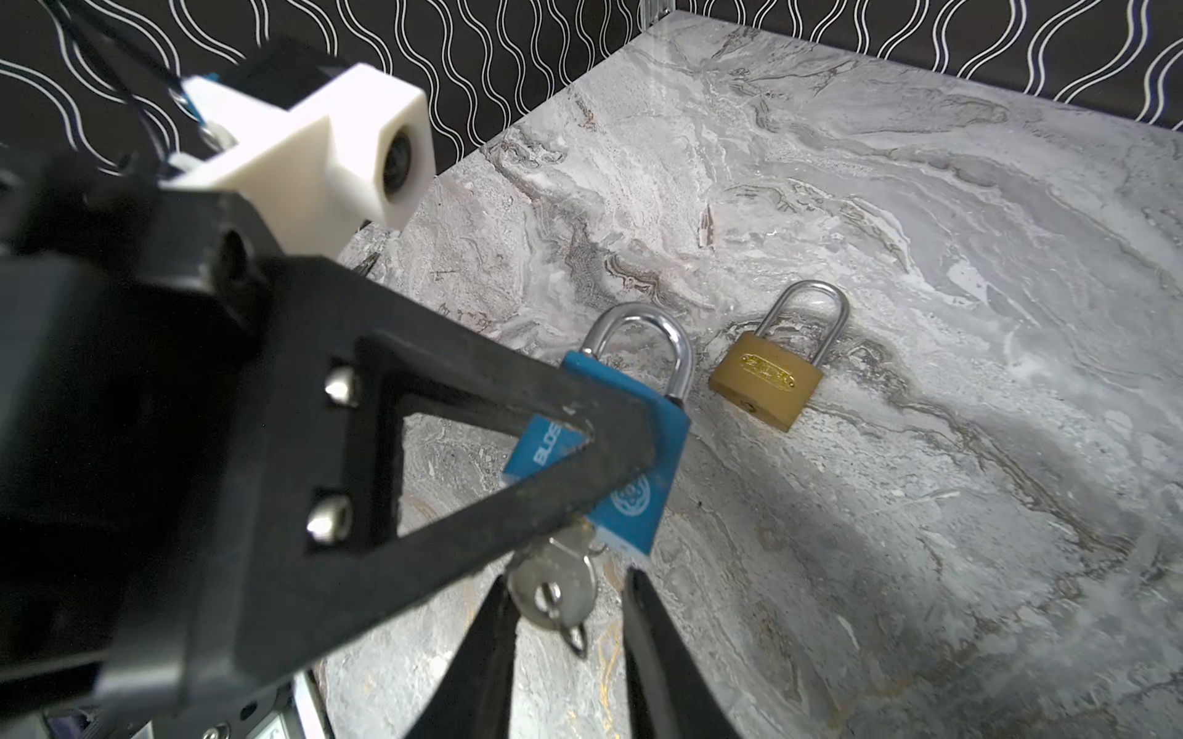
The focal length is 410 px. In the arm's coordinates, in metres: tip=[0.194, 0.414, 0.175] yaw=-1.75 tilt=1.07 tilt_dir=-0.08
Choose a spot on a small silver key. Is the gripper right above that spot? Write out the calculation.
Small silver key: at (564, 586)
Spot straight below the gripper: (566, 595)
Gap right in the image ≈ 0.001 m
Gap up in the image ≈ 0.000 m
Image right, in the arm's axes = (cos(yaw), sin(yaw)) = (cos(-1.75), sin(-1.75)) = (-0.178, -0.984)
Image up, in the arm's axes = (-sin(yaw), cos(yaw)) = (0.984, -0.178)
Move = gap right * image right + gap up * image up = 0.001 * (-0.178, -0.984) + 0.000 * (0.984, -0.178) = (0.000, -0.001) m
Goal = tip + move = (0.194, 0.414) + (0.000, -0.001) = (0.194, 0.413) m
Length of the move = sqrt(0.000^2 + (-0.001)^2) = 0.001 m
Lined up (within 0.02 m)? 0.001 < 0.02, so yes
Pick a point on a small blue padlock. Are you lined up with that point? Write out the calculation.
Small blue padlock: at (626, 516)
Spot straight below the gripper: (566, 595)
Gap right in the image ≈ 0.015 m
Gap up in the image ≈ 0.014 m
Image right, in the arm's axes = (cos(yaw), sin(yaw)) = (cos(-1.75), sin(-1.75)) = (-0.178, -0.984)
Image up, in the arm's axes = (-sin(yaw), cos(yaw)) = (0.984, -0.178)
Move = gap right * image right + gap up * image up = 0.015 * (-0.178, -0.984) + 0.014 * (0.984, -0.178) = (0.011, -0.017) m
Goal = tip + move = (0.194, 0.414) + (0.011, -0.017) = (0.205, 0.397) m
Length of the move = sqrt(0.011^2 + (-0.017)^2) = 0.02025 m
Lined up (within 0.02 m)? 0.02025 >= 0.02, so no
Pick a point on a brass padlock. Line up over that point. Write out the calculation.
Brass padlock: at (761, 375)
Spot straight below the gripper: (566, 595)
Gap right in the image ≈ 0.104 m
Gap up in the image ≈ 0.132 m
Image right, in the arm's axes = (cos(yaw), sin(yaw)) = (cos(-1.75), sin(-1.75)) = (-0.178, -0.984)
Image up, in the arm's axes = (-sin(yaw), cos(yaw)) = (0.984, -0.178)
Move = gap right * image right + gap up * image up = 0.104 * (-0.178, -0.984) + 0.132 * (0.984, -0.178) = (0.111, -0.126) m
Goal = tip + move = (0.194, 0.414) + (0.111, -0.126) = (0.305, 0.288) m
Length of the move = sqrt(0.111^2 + (-0.126)^2) = 0.168 m
Already lined up (within 0.02 m)? 0.168 >= 0.02, so no
